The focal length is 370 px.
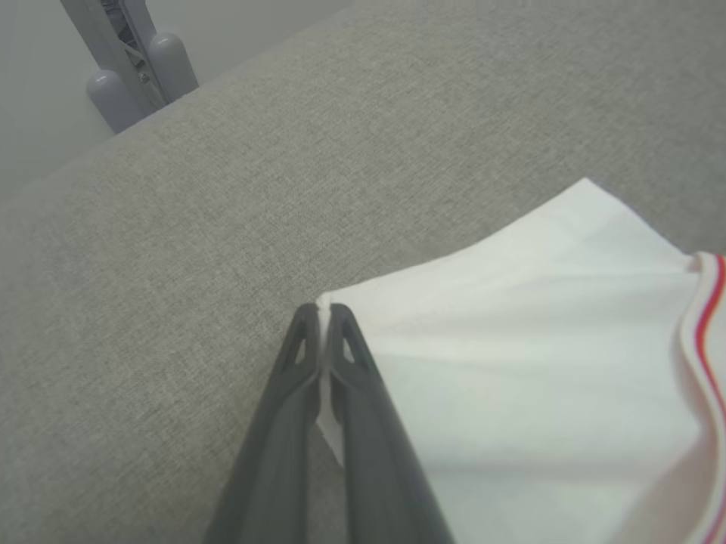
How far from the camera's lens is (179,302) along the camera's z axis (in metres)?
0.13

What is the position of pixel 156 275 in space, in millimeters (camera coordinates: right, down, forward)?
(-77, 1, 133)

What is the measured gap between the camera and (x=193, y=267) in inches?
5.31

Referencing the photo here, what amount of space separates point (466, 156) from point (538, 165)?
3.2 cm

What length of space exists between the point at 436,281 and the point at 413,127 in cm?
8.2

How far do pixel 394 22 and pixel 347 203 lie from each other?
146 millimetres

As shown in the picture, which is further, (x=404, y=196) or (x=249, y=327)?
(x=404, y=196)

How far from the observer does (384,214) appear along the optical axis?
15.2cm

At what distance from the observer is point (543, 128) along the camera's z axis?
185 mm

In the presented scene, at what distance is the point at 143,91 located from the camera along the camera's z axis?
1.306 feet

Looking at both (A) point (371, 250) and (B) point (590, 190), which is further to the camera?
(B) point (590, 190)

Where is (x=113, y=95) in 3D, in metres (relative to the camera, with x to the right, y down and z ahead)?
(-0.267, -0.191, 0.380)

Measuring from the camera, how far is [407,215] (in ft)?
0.50

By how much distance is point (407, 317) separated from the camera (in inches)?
5.17

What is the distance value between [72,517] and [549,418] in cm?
14.3

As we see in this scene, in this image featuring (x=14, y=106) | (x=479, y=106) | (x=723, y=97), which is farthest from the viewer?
(x=14, y=106)

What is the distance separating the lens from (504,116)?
0.19m

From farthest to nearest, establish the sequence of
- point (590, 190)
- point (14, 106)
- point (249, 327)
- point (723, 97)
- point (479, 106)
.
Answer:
point (14, 106)
point (723, 97)
point (479, 106)
point (590, 190)
point (249, 327)

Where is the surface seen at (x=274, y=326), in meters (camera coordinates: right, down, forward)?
(-0.031, 0.019, 0.126)

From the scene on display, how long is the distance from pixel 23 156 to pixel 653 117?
1.690ft

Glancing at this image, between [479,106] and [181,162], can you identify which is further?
[479,106]

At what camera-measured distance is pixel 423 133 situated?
6.97 inches

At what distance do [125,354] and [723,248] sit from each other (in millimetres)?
237
